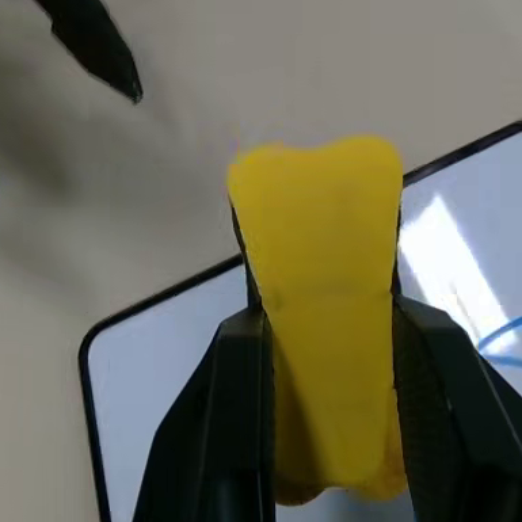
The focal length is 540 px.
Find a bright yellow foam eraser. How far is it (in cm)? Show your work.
Pixel: (317, 208)
Edges: (313, 149), (330, 485)
Apparent size = sqrt((330 - 313)^2 + (485 - 149)^2) = 336 px
Actual size: about 6.1 cm
Depth = focal length * actual size / apparent size = 540 * 6.1 / 336 = 9.8 cm
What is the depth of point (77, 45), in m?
0.198
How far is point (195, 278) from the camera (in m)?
0.226
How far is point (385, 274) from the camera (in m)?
0.096
